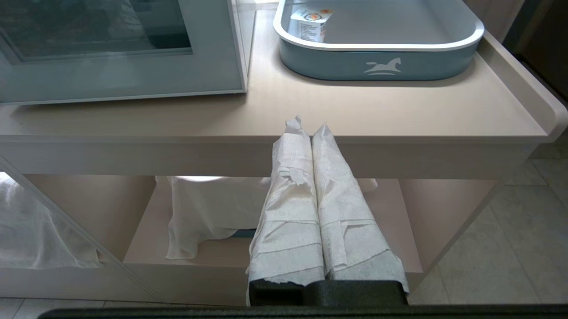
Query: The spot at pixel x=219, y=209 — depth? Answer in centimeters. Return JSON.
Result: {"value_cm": 72.4}
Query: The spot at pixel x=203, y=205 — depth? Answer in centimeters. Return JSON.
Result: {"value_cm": 71.7}
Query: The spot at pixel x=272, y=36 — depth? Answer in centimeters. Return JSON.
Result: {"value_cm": 57.2}
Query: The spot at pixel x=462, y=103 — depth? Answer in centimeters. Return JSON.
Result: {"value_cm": 42.1}
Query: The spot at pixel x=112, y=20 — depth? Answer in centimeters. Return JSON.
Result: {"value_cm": 35.8}
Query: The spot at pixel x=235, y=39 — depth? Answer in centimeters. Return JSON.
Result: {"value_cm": 37.7}
